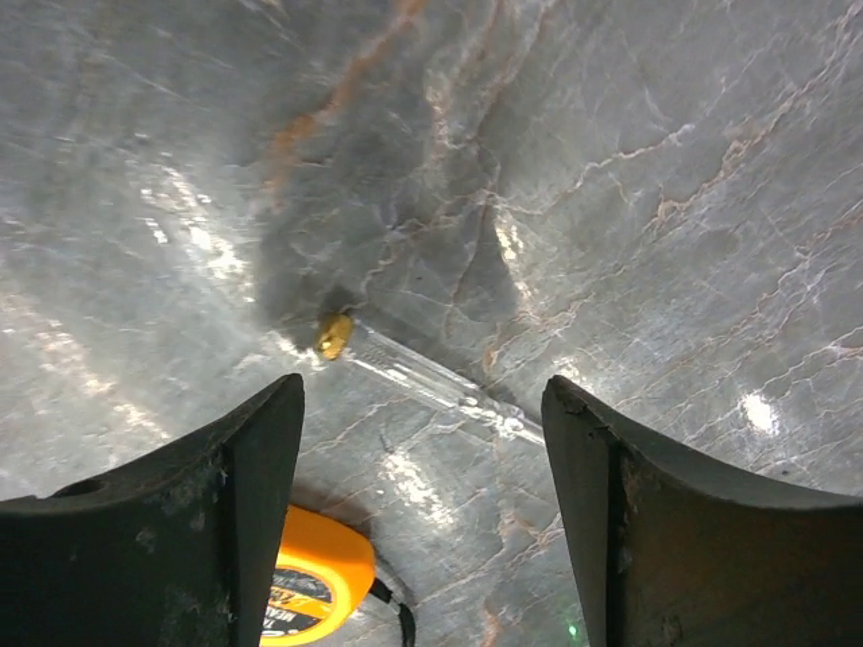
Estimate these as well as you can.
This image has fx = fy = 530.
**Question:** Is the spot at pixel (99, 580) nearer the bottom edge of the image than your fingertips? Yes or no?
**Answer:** yes

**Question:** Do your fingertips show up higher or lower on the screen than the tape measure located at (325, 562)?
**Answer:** higher

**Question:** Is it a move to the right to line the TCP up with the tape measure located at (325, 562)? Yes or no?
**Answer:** no

